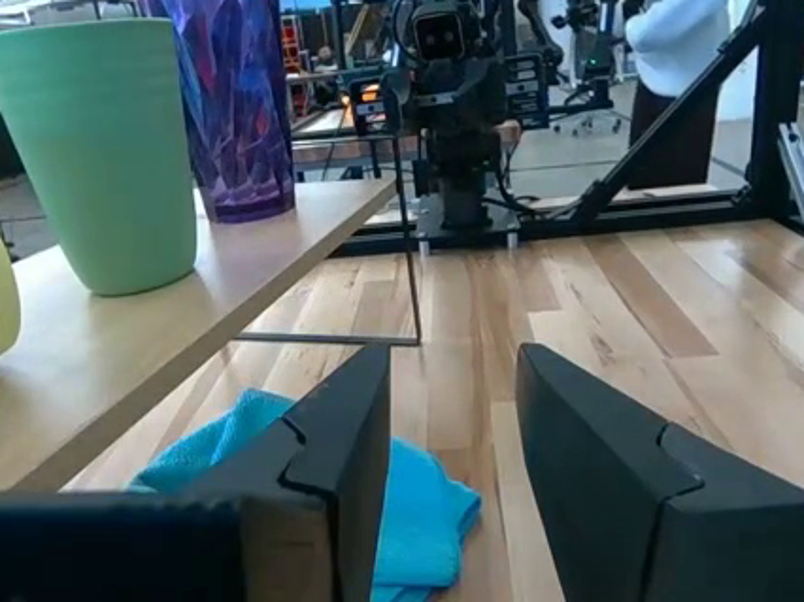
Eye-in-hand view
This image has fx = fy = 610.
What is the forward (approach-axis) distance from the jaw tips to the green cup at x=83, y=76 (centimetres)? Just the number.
16.9
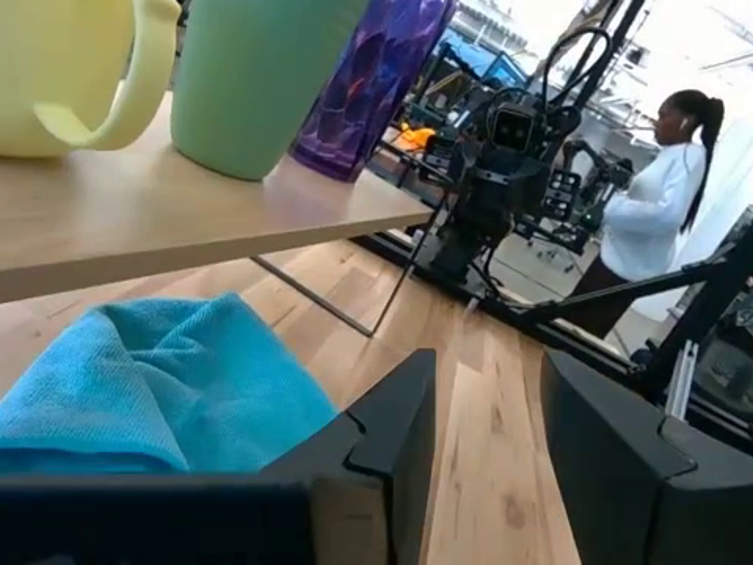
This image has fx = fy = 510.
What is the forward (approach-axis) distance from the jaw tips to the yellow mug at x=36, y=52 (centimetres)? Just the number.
7.7
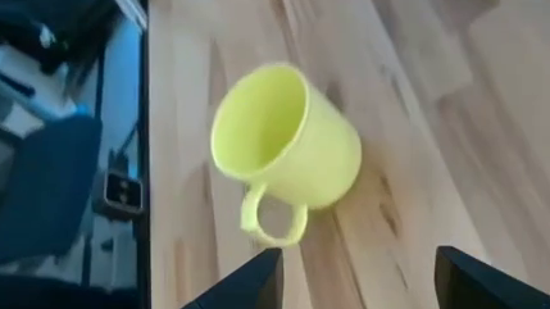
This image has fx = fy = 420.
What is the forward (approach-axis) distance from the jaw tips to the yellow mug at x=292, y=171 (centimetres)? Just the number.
16.7
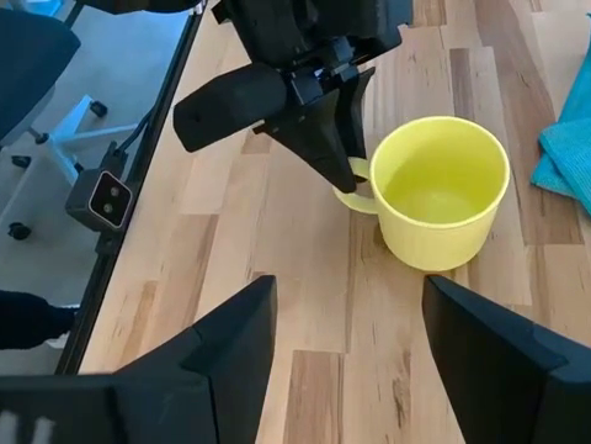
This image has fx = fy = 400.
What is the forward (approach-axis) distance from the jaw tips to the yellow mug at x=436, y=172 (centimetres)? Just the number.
19.7
